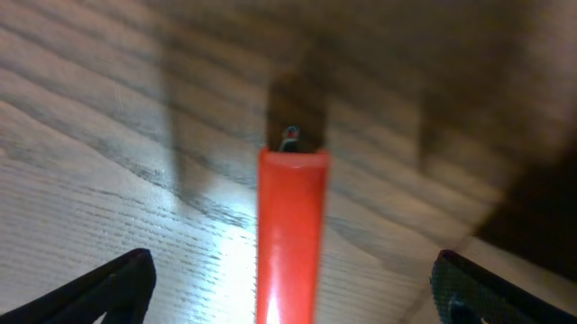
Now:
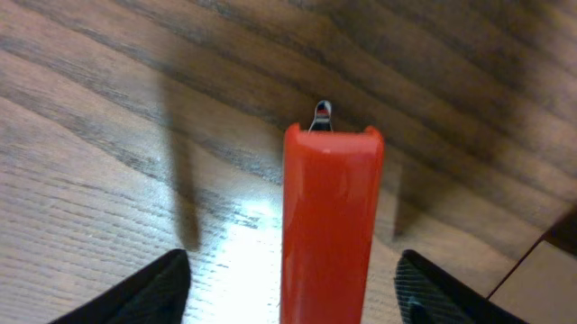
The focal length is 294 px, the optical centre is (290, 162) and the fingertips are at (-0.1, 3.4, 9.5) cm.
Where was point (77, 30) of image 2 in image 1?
[104, 75]
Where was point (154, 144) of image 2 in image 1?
[160, 159]
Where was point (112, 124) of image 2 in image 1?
[127, 144]
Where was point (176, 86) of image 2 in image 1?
[177, 116]
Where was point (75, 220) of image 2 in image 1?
[95, 220]
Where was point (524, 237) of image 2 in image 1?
[457, 232]
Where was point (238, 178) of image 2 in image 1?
[226, 186]
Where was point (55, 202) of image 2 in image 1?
[79, 205]
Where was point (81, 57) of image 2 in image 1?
[106, 94]
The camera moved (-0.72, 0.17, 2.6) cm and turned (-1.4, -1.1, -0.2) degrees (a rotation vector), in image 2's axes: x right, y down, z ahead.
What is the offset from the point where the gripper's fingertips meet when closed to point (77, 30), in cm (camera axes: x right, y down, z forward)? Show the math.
Same point in image 1: (104, 75)
Lens distortion: small
Corrected for the turn = (104, 75) rotated by (1.4, 1.1, 0.2) degrees = (111, 68)
Shift in y = 68 - 30 = 38 px
Pixels from centre = 68 - 162 = -94 px
Depth = (focal length · move down - pixels from centre · move ahead) / shift = (294 · 0.17 - (-94) · 2.6) / 38 = (49.98 - (-244.4)) / 38 = 294.38 / 38 = 7.7 cm
Right of the camera = (x - centre x) · depth / focal length = (77 - 290) · 7.7 / 294 = -5.6 cm
Down from the camera = (y - centre y) · depth / focal length = (30 - 162) · 7.7 / 294 = -3.5 cm
From the fingertips = (right, down, depth) - fingertips = (-5.6, -3.5, 7.7) - (-0.1, 3.4, 9.5) = (-5.5, -6.9, -1.8) cm
Would closing now pinch that exact spot? no
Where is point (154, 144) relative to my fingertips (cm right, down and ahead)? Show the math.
Same point in image 1: (160, 159)
Lens distortion: small
Corrected for the turn = (160, 159) rotated by (1.4, 1.1, 0.2) degrees = (167, 151)
Shift in x = 167 - 154 = 13 px
Pixels from centre = 167 - 290 = -123 px
Depth = (focal length · move right - pixels from centre · move ahead) / shift = (294 · (-0.72) - (-123) · 2.6) / 13 = (-211.68 - (-319.8)) / 13 = 108.12 / 13 = 8.3 cm
Right of the camera = (x - centre x) · depth / focal length = (154 - 290) · 8.3 / 294 = -3.8 cm
Down from the camera = (y - centre y) · depth / focal length = (144 - 162) · 8.3 / 294 = -0.5 cm
From the fingertips = (right, down, depth) - fingertips = (-3.8, -0.5, 8.3) - (-0.1, 3.4, 9.5) = (-3.7, -3.9, -1.2) cm
Would closing now pinch that exact spot? no
